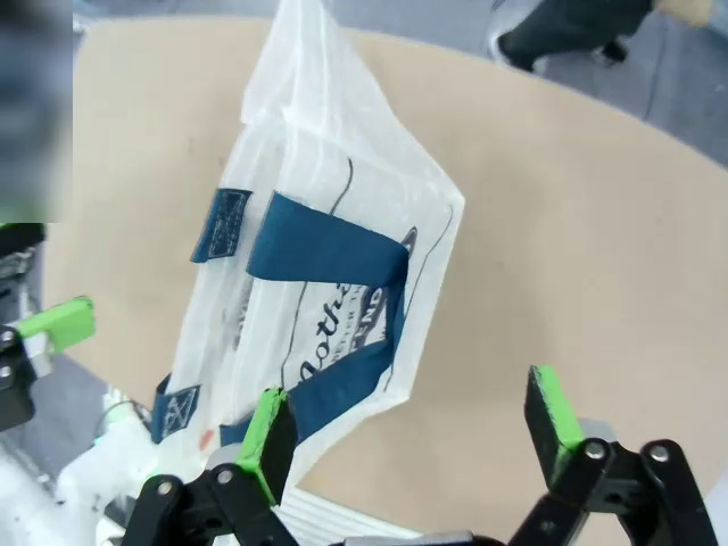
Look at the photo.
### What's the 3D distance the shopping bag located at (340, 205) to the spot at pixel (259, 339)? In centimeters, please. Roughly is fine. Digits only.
8

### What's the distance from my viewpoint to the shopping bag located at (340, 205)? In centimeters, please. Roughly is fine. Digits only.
22

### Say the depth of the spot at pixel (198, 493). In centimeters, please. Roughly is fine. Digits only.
9

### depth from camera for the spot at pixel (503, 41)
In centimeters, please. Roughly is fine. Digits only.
108

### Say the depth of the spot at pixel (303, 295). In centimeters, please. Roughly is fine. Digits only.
23

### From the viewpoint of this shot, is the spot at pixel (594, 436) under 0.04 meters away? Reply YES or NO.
NO

